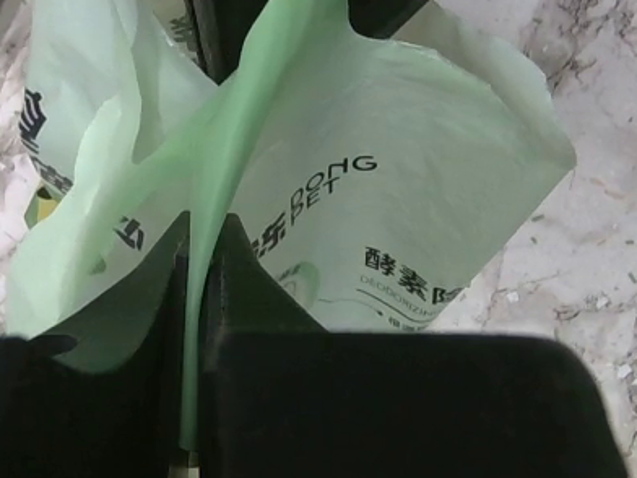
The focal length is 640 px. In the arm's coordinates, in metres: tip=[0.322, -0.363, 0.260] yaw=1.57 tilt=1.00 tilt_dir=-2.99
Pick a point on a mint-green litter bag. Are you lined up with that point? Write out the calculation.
Mint-green litter bag: pixel (377, 166)
Where the gripper would land if it went straight down: (308, 218)
Offset right in the picture ≈ 0.040 m
Offset up in the picture ≈ 0.016 m
Picture right, in the arm's axes = (cos(yaw), sin(yaw)) = (cos(1.57), sin(1.57)) = (0.001, 1.000)
Picture up, in the arm's axes = (-sin(yaw), cos(yaw)) = (-1.000, 0.001)
Move = offset right × picture right + offset up × picture up = 0.040 × (0.001, 1.000) + 0.016 × (-1.000, 0.001) = (-0.016, 0.040) m
New position = tip + move = (0.322, -0.363) + (-0.016, 0.040) = (0.306, -0.323) m
Length of the move = √((-0.016)² + 0.040²) = 0.043 m
Lined up (within 0.02 m)? 0.043 ≥ 0.02, so no
